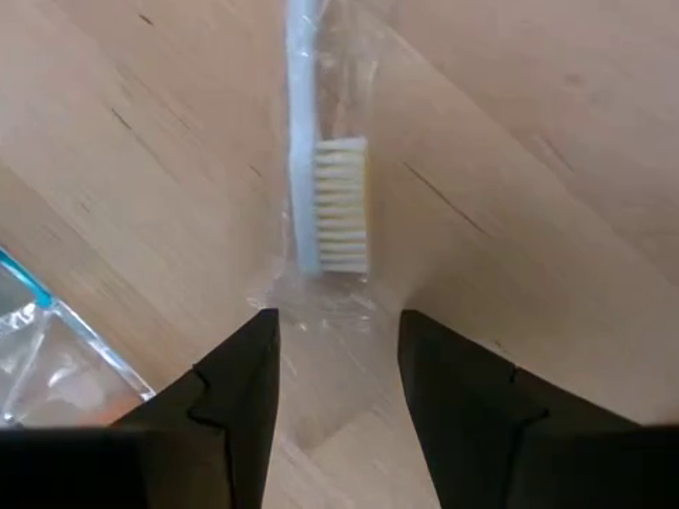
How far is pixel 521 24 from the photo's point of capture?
0.08 m

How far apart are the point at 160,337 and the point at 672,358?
11.6cm

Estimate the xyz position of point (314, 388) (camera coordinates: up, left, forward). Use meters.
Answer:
(-0.033, 0.006, 0.114)

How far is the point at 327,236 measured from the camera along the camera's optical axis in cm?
10.2

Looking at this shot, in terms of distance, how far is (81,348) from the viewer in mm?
130

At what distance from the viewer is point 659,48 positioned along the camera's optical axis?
81 millimetres

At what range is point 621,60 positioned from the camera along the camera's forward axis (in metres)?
0.08

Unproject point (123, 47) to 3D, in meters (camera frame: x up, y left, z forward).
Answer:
(0.048, 0.050, 0.102)

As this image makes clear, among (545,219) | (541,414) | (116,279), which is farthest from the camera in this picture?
(116,279)

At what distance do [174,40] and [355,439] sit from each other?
10.3 cm

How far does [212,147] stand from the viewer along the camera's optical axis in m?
0.10

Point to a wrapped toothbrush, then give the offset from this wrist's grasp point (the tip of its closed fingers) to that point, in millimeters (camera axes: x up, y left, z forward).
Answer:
[324, 198], offset (30, 5, -9)

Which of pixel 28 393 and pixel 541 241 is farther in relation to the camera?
pixel 28 393

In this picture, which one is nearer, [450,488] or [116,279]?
[450,488]

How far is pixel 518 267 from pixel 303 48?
6.2cm

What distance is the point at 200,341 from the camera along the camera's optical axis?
118 mm

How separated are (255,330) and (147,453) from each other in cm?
5.6

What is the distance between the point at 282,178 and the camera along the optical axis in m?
0.10
